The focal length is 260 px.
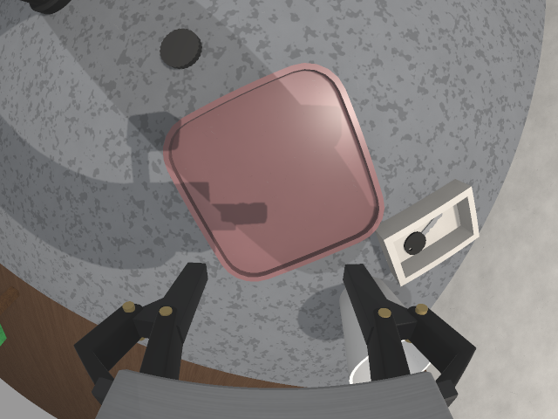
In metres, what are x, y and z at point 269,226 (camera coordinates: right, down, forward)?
(-0.009, 0.016, 0.252)

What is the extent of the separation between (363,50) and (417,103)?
0.240 feet

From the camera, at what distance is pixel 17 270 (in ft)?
0.90

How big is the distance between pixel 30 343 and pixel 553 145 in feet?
9.97

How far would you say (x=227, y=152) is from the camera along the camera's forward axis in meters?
0.23

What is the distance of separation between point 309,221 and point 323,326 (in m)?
0.15

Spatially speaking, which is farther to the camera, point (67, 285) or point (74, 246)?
point (67, 285)

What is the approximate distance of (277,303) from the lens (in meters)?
0.29

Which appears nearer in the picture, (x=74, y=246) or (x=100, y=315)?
(x=74, y=246)

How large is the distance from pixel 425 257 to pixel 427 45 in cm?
22.4

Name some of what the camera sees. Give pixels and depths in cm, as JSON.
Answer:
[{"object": "key", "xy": [418, 238], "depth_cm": 26.0}, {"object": "cap", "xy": [180, 49], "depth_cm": 18.4}, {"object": "tray", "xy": [276, 173], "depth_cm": 23.4}]

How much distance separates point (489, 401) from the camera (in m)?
0.28

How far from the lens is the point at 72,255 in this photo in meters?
0.26

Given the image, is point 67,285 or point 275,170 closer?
point 275,170

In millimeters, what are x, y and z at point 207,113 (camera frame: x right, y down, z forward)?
(-62, -84, 213)

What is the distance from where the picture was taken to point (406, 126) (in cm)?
22.3

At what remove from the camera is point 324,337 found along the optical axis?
1.032 feet

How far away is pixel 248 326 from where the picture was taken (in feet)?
0.99
